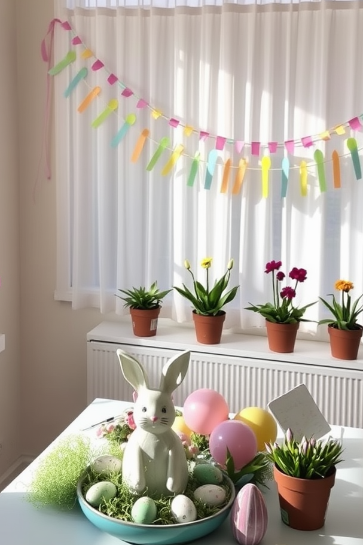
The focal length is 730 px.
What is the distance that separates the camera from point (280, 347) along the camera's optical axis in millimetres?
3138

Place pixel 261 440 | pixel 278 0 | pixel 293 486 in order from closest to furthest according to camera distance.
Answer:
pixel 293 486 → pixel 261 440 → pixel 278 0

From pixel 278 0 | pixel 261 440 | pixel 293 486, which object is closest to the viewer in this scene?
pixel 293 486

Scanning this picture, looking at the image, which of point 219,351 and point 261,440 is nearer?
point 261,440

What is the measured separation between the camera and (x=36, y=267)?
354 centimetres

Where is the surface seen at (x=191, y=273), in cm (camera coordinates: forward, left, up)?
(332, -4, 0)

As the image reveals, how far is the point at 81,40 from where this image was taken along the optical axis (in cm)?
326

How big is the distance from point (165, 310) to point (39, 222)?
740 millimetres

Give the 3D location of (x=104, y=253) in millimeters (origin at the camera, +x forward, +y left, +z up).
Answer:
(3377, 354, 89)

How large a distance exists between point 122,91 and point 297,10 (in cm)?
82

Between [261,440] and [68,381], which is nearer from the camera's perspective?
[261,440]

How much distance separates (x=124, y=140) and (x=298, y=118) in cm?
78

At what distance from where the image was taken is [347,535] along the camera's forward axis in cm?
165

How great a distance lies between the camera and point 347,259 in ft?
10.4

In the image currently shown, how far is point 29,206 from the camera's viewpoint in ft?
11.5

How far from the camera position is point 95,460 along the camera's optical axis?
1.73 m

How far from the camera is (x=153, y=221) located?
3324 mm

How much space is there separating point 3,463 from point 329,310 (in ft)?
5.51

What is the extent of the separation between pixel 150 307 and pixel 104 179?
0.62 m

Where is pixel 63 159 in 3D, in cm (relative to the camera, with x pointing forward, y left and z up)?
(338, 55, 53)

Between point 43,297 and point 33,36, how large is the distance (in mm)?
1241

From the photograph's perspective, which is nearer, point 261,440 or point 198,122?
point 261,440

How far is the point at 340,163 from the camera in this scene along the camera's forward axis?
123 inches
